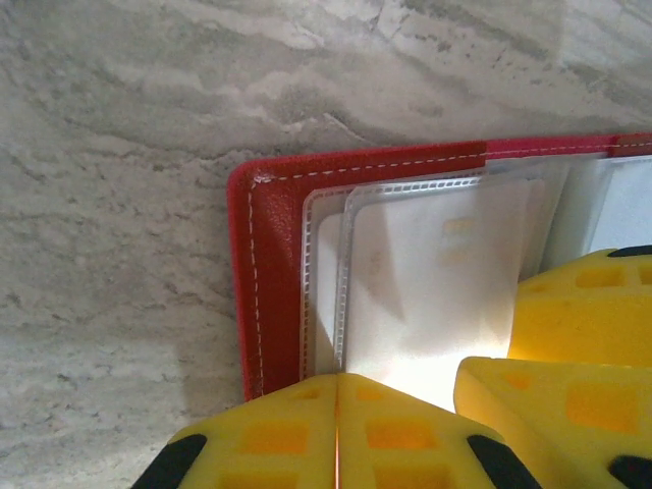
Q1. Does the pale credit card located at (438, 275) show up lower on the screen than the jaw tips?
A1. No.

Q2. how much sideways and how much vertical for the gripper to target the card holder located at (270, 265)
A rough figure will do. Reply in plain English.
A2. 1 cm left and 4 cm up.

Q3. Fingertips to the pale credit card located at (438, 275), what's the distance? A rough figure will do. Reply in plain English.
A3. That's about 4 cm.

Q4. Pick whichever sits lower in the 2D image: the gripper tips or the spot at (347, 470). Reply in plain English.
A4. In the 2D image, the spot at (347, 470) appears lower than the gripper tips.

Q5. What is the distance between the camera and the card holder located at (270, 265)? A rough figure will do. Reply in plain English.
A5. 8 cm from the camera.

